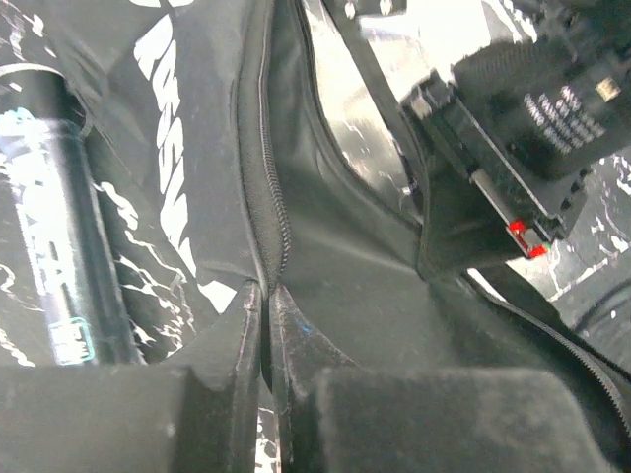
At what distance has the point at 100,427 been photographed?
0.094 feet

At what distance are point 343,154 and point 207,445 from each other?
1.173ft

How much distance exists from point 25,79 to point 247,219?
31.5 centimetres

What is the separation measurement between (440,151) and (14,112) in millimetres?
337

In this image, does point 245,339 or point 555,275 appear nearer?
point 245,339

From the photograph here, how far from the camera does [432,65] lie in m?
0.39

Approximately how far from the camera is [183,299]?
38.9cm

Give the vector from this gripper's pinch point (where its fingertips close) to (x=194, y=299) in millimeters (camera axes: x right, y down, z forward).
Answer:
(-95, 39, 241)

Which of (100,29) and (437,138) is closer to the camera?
(437,138)

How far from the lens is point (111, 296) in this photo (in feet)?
1.16

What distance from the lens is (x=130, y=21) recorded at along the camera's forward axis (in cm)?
38.4

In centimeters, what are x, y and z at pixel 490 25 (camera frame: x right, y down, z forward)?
(15.2, -18.5, 39.1)

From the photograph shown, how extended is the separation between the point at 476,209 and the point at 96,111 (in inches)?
13.72

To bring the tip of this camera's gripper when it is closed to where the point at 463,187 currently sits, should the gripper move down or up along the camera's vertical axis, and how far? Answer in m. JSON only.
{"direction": "up", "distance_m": 0.045}

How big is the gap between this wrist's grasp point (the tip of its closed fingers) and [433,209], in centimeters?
13.8

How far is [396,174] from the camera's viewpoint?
1.276 ft

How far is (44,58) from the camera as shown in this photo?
39.7 cm

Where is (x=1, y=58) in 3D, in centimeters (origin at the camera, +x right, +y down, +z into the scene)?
(-31.6, -18.0, 39.8)

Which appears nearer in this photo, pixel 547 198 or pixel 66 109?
pixel 547 198

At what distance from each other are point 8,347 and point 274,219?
1.303ft

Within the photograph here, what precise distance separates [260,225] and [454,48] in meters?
0.33

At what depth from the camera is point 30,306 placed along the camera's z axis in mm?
392

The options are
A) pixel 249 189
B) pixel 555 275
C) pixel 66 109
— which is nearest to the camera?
pixel 249 189

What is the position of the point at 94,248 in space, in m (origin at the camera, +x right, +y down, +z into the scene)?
(-0.191, 0.011, 0.350)

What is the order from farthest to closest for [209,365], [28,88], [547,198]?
[28,88]
[547,198]
[209,365]

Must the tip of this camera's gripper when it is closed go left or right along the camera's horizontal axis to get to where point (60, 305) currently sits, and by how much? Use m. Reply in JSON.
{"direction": "left", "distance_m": 0.191}

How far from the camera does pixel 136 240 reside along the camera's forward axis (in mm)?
392
